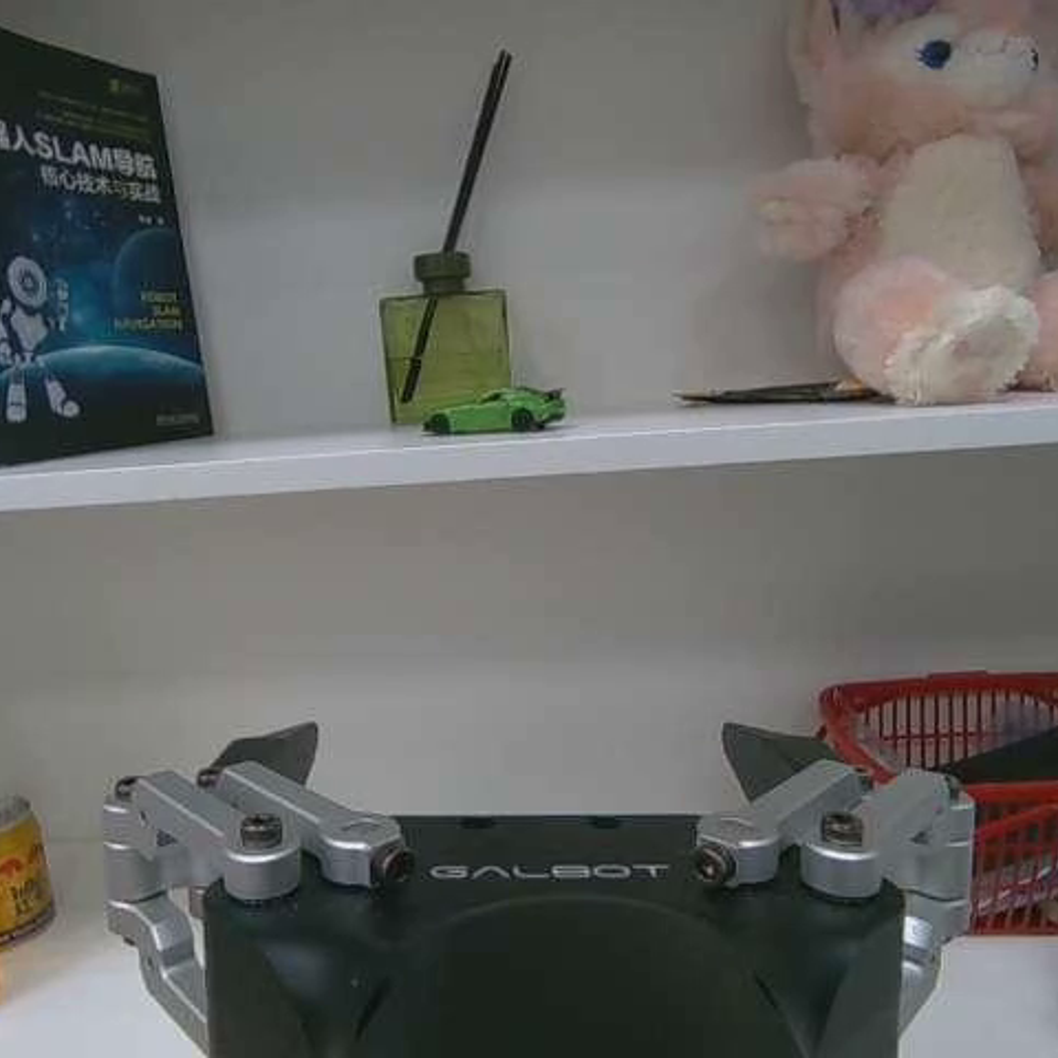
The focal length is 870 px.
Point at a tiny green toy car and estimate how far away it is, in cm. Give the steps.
Pixel: (494, 411)
Endpoints: (427, 417), (566, 405)
Apparent span = sqrt((566 - 427)^2 + (417 - 405)^2) = 140 px
Real span ≈ 7.7 cm
Distance from the camera = focal length * real span / apparent span = 870 * 7.7 / 140 = 47.9 cm
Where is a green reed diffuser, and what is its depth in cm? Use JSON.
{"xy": [446, 340], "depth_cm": 61.5}
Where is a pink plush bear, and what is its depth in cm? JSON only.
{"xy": [970, 199], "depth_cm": 50.8}
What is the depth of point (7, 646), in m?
0.72
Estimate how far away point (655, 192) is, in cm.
62.4
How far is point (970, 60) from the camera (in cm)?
50.4
